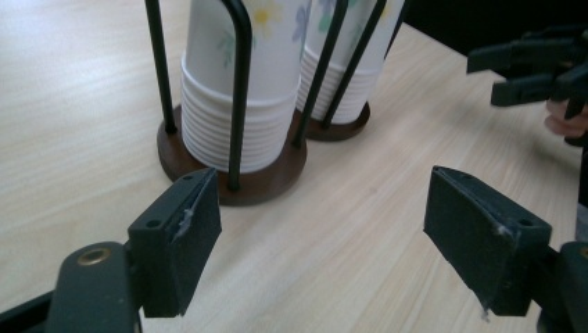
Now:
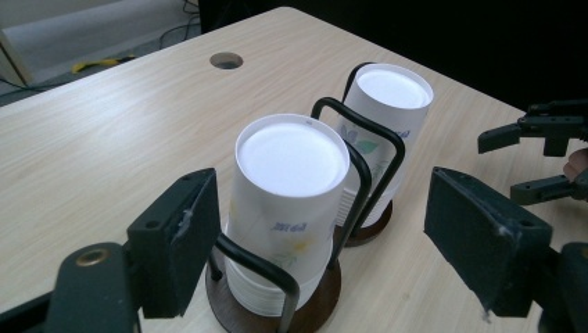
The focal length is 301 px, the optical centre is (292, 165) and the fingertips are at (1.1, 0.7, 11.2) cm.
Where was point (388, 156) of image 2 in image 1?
[368, 12]
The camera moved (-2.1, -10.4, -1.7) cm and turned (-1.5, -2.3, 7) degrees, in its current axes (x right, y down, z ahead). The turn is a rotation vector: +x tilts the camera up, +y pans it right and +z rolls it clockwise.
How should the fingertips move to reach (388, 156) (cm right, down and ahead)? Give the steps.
Same point in image 1: (368, 12)
Lens distortion: small
Without the rotation = (368, 12) rotated by (1.5, 2.3, -7) degrees = (362, -9)
Parallax in y = -9 - 156 = -165 px
Pixels from centre = -9 - 165 = -174 px
Depth = (focal length × move down - pixels from centre × move ahead) / parallax = (301 × (-10.4) - (-174) × (-1.7)) / (-165) = (-3130.4 - 295.8) / (-165) = -3426.2 / (-165) = 20.8 cm
Right of the camera = (x - centre x) × depth / focal length = (388 - 292) × 20.8 / 301 = 6.6 cm
Down from the camera = (y - centre y) × depth / focal length = (156 - 165) × 20.8 / 301 = -0.6 cm
Offset = (right, down, depth) - fingertips = (6.6, -0.6, 20.8) - (1.1, 0.7, 11.2) = (5.5, -1.3, 9.6) cm
Between the fingers? no
